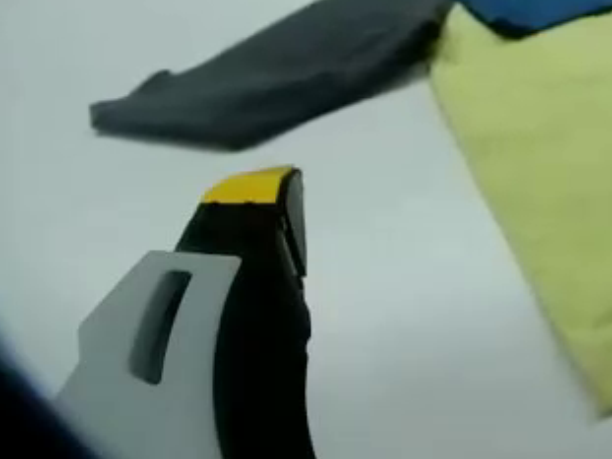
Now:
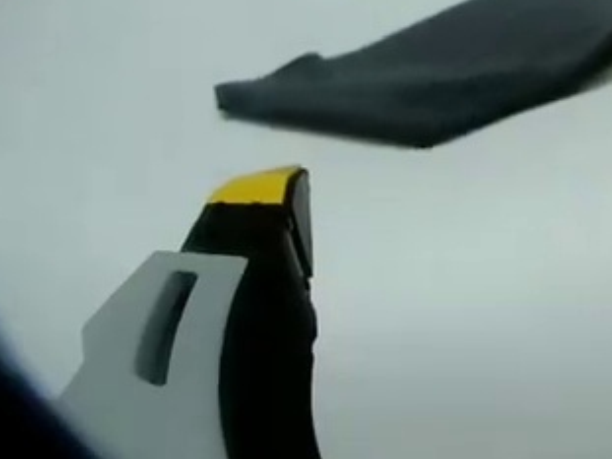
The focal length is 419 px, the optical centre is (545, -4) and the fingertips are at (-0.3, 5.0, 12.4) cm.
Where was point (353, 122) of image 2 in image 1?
[194, 131]
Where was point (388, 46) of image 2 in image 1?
[226, 58]
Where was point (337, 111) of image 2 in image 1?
[182, 120]
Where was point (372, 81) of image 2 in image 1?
[210, 92]
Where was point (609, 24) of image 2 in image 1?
[413, 23]
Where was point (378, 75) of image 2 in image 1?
[215, 87]
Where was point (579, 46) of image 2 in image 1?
[380, 47]
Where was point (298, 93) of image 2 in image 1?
[154, 106]
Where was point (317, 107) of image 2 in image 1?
[167, 117]
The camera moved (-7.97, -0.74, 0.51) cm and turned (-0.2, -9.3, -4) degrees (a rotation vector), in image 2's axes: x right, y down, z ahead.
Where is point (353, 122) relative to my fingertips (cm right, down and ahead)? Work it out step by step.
Match in image 1: (194, 131)
Lens distortion: too large to triangulate
Depth by eye ≈ 22.1 cm
Right of the camera ≈ -11.3 cm
Down from the camera ≈ 7.4 cm
From the fingertips = (right, down, depth) - fingertips = (-11.3, 7.4, 22.1) - (-0.3, 5.0, 12.4) = (-11.0, 2.4, 9.7) cm
If I closed now, would that point be between the fingertips? no
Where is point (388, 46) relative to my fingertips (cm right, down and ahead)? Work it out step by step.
Match in image 1: (226, 58)
Lens distortion: too large to triangulate
Depth by eye ≈ 28.4 cm
Right of the camera ≈ -11.2 cm
Down from the camera ≈ 3.5 cm
From the fingertips = (right, down, depth) - fingertips = (-11.2, 3.5, 28.4) - (-0.3, 5.0, 12.4) = (-10.9, -1.5, 16.0) cm
If I closed now, would that point be between the fingertips? no
